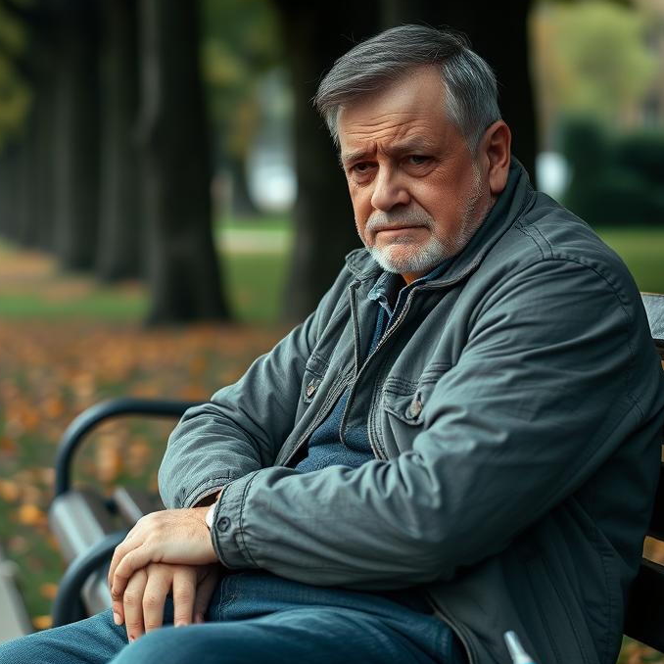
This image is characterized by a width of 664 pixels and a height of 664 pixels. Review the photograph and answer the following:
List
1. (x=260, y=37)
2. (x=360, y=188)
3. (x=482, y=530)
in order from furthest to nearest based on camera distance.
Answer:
(x=260, y=37), (x=360, y=188), (x=482, y=530)

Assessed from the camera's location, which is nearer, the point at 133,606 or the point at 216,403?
the point at 133,606

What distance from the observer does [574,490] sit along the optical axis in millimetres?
2484

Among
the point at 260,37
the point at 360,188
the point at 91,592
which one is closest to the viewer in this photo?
the point at 360,188

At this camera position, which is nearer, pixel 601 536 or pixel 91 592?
pixel 601 536

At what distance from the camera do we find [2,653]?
2.67m

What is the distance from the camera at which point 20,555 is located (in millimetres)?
6300

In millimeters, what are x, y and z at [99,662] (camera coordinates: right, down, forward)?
(-417, 592, 2763)

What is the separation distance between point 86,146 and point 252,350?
501 inches

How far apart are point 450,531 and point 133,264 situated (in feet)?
65.6

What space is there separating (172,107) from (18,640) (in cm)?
1349

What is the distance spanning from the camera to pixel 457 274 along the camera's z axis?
8.87ft

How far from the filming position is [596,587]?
255 cm

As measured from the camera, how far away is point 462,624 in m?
2.47

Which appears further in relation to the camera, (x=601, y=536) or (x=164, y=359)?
(x=164, y=359)

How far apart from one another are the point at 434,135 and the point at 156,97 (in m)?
13.4

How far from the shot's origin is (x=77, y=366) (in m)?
12.6

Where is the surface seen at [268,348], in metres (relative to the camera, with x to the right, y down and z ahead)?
(-0.55, 0.14, 13.41)

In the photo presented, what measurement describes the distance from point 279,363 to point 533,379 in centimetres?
89

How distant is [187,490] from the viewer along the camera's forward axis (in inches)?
116

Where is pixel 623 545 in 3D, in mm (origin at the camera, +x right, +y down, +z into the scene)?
(490, 360, 2622)

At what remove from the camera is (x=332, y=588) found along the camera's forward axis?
2.57 metres

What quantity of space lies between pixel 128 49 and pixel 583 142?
1509 centimetres
